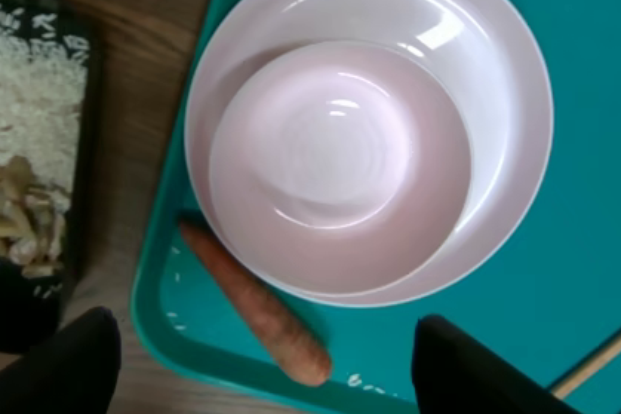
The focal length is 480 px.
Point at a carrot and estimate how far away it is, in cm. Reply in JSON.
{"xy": [301, 356], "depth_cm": 26.8}
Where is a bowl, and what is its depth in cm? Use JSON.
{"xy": [341, 174], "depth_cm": 26.4}
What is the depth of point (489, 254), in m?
0.258
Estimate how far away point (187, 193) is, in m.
0.274
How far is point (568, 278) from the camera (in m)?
0.284
